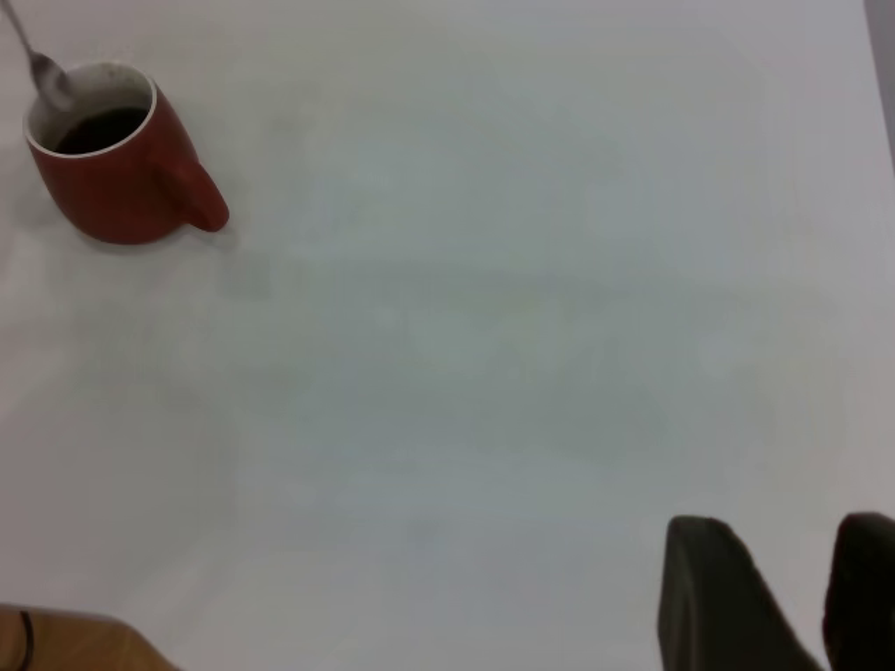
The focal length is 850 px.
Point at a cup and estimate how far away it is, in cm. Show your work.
Location: (119, 169)
Endpoints: (53, 199), (183, 128)
Size in pixels = √((183 − 53)² + (199 − 128)²) = 148 px
Real size ≈ 9.3 cm
Depth = focal length × real size / size in pixels = 850 × 9.3 / 148 = 53.4 cm
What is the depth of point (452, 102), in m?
0.639
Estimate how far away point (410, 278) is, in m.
0.563
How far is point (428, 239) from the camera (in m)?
0.579
